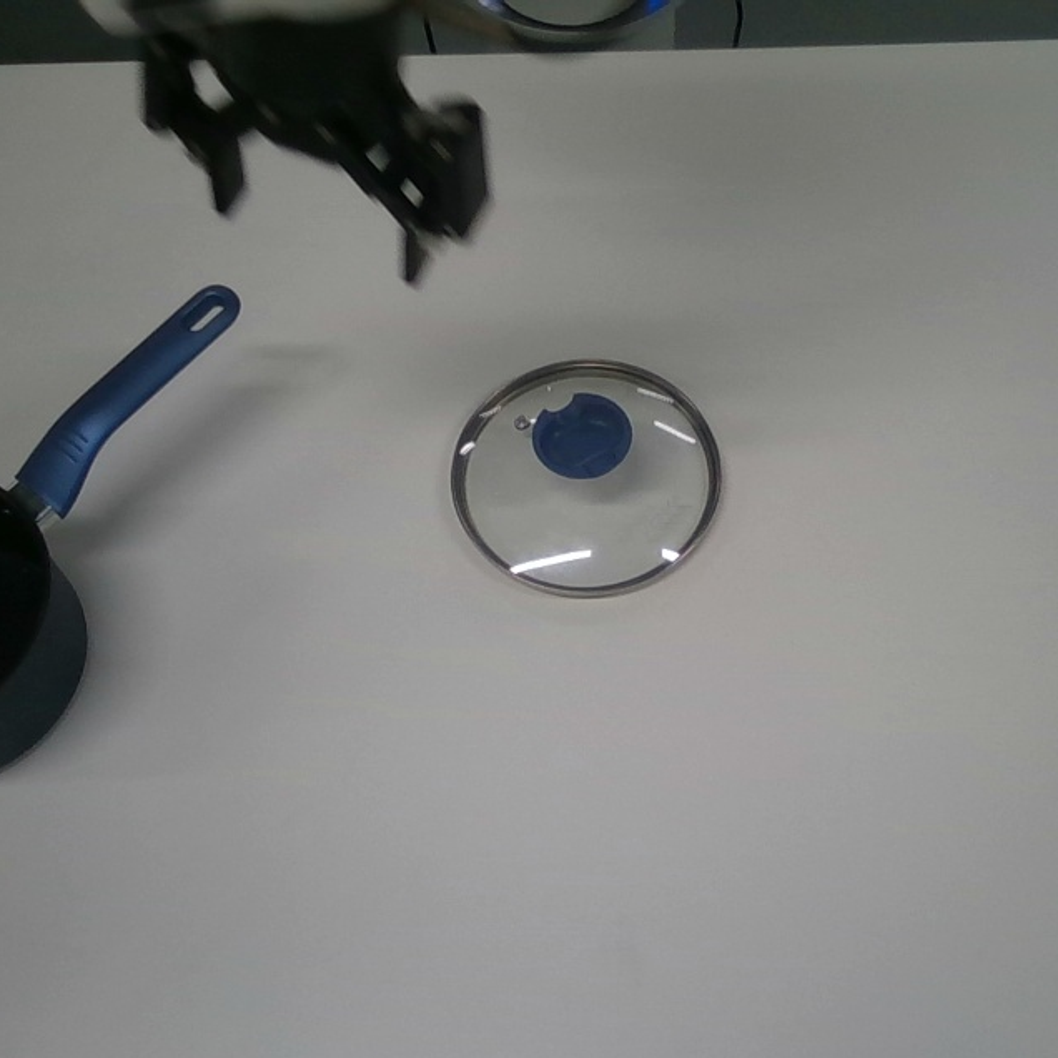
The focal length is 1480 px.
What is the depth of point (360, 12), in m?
0.55
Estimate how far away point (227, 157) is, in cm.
67.1
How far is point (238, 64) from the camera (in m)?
0.56
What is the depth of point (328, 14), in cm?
54.6
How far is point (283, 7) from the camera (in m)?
0.54
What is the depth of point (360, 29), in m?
0.56
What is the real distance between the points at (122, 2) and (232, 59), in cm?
6.3
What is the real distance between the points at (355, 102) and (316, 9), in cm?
5.7
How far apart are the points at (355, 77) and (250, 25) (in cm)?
4.4
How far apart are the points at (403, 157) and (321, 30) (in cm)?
9.7
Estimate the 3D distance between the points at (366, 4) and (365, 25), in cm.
0.9
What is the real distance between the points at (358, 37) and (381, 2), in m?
0.02
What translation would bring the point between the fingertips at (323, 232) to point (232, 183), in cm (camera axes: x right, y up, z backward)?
-4.0, 2.0, 1.0
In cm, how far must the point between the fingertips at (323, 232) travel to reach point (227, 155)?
5.3
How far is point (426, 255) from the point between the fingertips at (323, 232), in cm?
5.8
